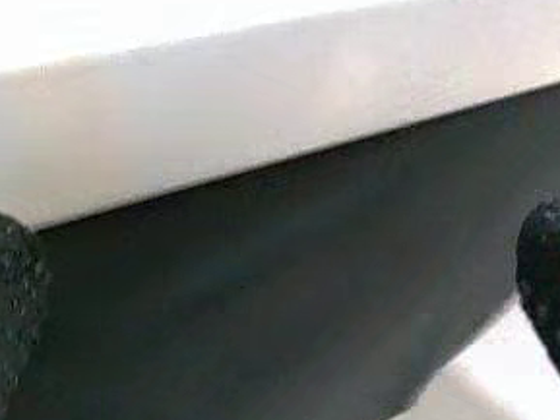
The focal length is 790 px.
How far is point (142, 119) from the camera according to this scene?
11.5cm

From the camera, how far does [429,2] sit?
5.33 inches

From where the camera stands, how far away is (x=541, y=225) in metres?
0.098

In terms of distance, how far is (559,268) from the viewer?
0.094 meters

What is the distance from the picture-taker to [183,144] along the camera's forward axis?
12.5 cm

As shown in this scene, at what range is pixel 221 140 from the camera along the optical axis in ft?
0.426

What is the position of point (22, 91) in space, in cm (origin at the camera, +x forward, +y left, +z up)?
(10.0, 3.3, 1.5)

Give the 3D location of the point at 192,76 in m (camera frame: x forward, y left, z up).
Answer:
(0.115, 0.013, 0.020)

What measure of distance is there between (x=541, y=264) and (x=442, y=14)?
59mm

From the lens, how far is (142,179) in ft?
0.411

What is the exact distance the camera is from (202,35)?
0.111m

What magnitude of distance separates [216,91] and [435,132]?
0.072 metres

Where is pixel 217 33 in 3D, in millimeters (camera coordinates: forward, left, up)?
(112, 9, 25)

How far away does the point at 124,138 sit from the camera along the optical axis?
0.382ft
